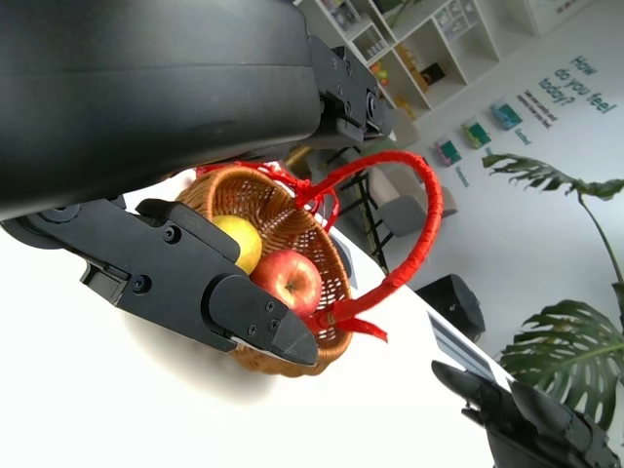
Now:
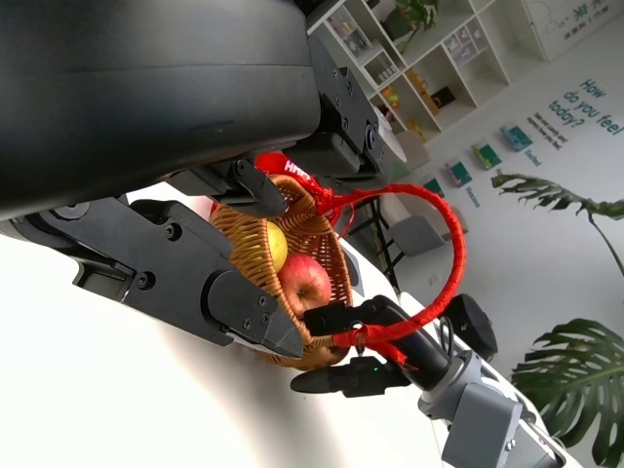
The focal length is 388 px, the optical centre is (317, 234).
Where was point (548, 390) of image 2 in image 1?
[536, 371]
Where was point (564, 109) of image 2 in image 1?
[554, 87]
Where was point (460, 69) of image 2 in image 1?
[450, 44]
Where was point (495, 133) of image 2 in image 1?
[485, 111]
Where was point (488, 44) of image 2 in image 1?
[480, 18]
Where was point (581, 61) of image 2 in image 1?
[573, 37]
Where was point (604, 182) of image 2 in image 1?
[592, 162]
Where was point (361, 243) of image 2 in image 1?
[349, 224]
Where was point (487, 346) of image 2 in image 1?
[474, 326]
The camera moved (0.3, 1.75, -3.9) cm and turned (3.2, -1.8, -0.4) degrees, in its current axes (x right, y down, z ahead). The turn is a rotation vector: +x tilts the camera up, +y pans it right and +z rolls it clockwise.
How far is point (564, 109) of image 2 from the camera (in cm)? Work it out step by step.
In image 1: (554, 87)
Lens distortion: small
Without the rotation = (554, 87) rotated by (-3.2, 1.8, 0.4) degrees = (567, 110)
Shift in x = 567 - 564 = 3 px, too small to triangulate
Estimated depth: about 308.6 cm
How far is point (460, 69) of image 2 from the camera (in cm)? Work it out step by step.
In image 1: (450, 44)
Lens distortion: small
Without the rotation = (450, 44) rotated by (-3.2, 1.8, 0.4) degrees = (461, 69)
Shift in x = 461 - 460 = 1 px, too small to triangulate
Estimated depth: about 376.6 cm
